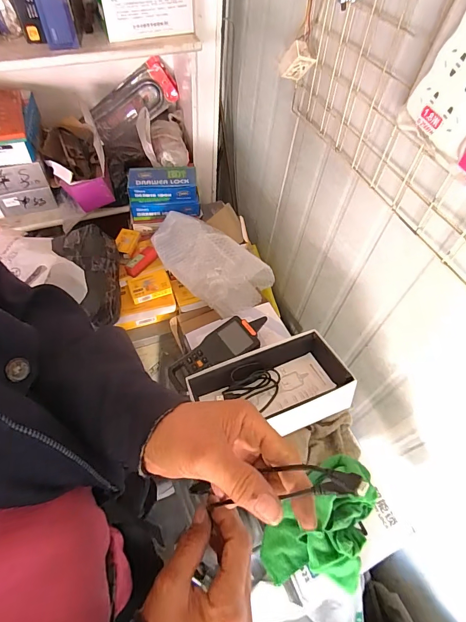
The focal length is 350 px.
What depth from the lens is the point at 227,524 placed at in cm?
33.2

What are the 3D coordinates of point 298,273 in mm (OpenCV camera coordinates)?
(173, -109, 945)

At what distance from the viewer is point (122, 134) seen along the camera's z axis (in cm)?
96.0

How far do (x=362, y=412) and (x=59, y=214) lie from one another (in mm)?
905

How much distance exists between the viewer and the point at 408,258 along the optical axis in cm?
57.9

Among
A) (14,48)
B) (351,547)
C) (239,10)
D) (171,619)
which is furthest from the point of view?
(239,10)

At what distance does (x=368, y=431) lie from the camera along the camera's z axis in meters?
0.852

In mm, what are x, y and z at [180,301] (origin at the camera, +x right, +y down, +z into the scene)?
(-129, -30, 845)

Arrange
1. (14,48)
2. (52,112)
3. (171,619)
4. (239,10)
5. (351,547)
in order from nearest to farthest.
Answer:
(171,619), (351,547), (14,48), (239,10), (52,112)

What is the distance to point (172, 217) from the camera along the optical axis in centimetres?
82.9

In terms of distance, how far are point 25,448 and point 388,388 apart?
27.23 inches

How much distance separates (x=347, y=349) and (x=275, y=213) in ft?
1.340

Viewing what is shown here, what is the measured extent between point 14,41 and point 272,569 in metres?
1.014

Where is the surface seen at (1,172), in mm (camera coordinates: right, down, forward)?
(-539, -325, 750)

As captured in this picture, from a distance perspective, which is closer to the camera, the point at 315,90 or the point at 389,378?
the point at 315,90

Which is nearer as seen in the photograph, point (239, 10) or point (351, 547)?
point (351, 547)

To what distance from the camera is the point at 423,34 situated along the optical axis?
41.1 centimetres

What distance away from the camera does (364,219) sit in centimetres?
63.3

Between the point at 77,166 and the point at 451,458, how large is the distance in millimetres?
993

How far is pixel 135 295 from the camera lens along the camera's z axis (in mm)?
812

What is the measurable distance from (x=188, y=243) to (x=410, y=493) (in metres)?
0.717

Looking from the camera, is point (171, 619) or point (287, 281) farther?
point (287, 281)

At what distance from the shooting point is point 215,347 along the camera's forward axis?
68.2cm
